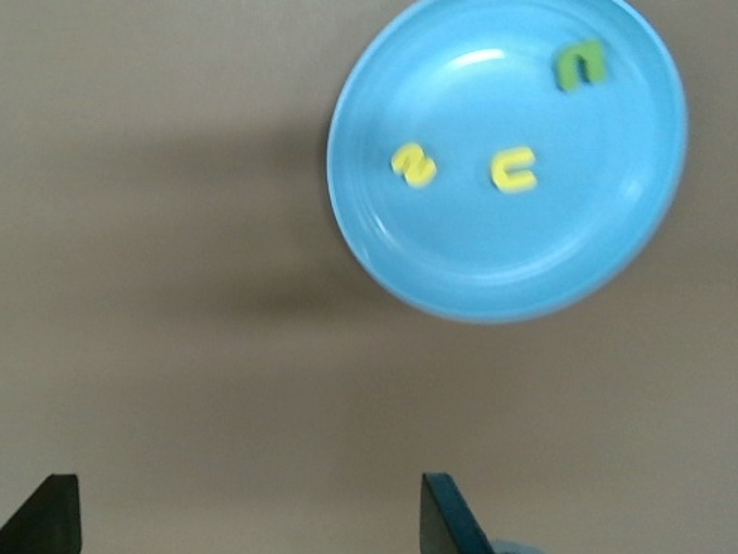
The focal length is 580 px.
how far the blue plate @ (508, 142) from gripper fingers
In mm, please. A rough figure will do. 261 mm away.
